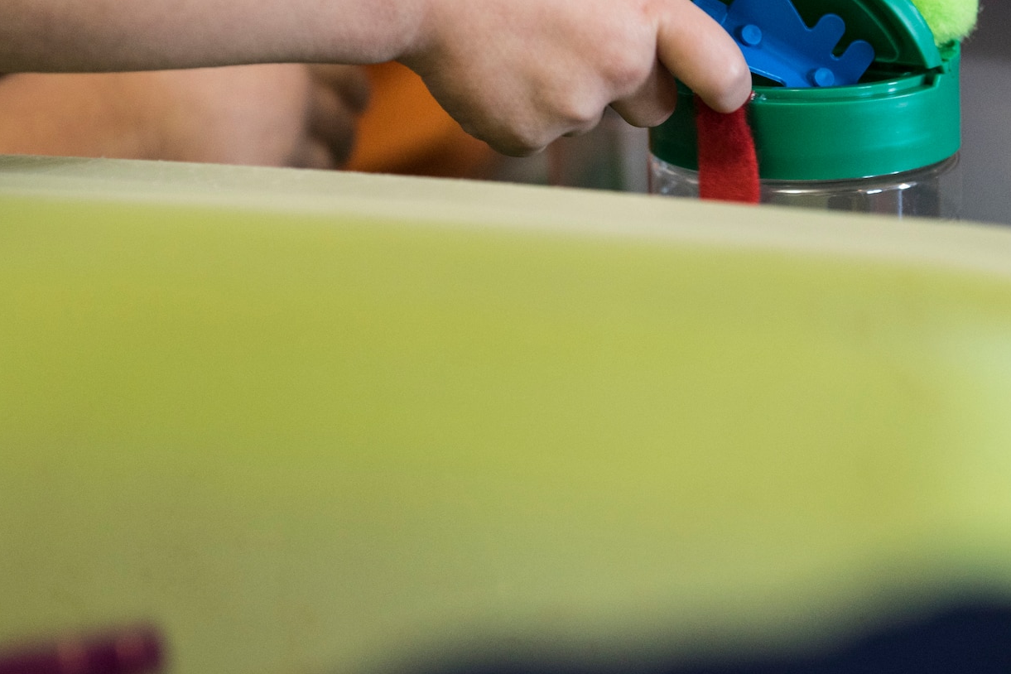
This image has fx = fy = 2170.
Distance of pixel (916, 396) from the lens? No need to be exact.
Answer: ~37cm.
What depth would a depth sensor at the camera report for the blue plastic bug toy at (780, 26)? No need to be exact.
Answer: ~47cm.
Give me the range from the camera to the green plastic lid at (853, 112). No need to be exact.
Answer: ~46cm.
Depth of the clear plastic jar at (843, 194) from the viewer? No need to be exact.
Answer: ~48cm.
Estimate the distance from the camera to pixel (397, 4). No need to be exact.
Answer: ~45cm.
Tell me the distance between the camera and pixel (704, 406). No need to be exact.
Answer: ~38cm.
What's the distance from my viewpoint to pixel (115, 546)? No need to be exact.
Answer: ~39cm.
